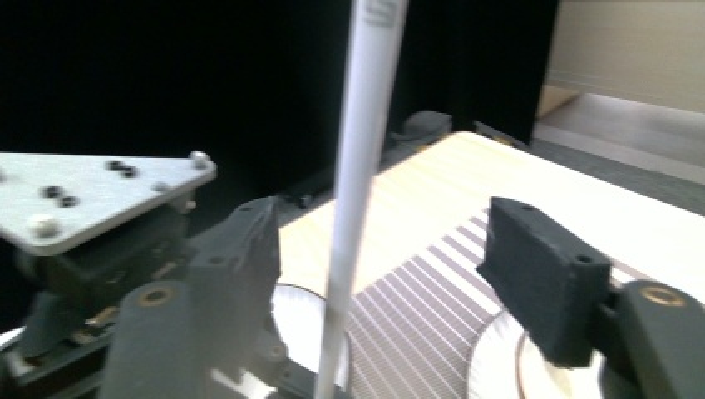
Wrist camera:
### Distance of the point at (541, 72) from the lens?
It's roughly 122.6 cm from the lens.

### Distance of the point at (260, 208) from the lens?
It's roughly 9.2 cm from the lens.

### Distance of the point at (142, 183) from the lens?
It's roughly 14.4 cm from the lens.

### Distance of the point at (220, 142) from the lens?
It's roughly 127.7 cm from the lens.

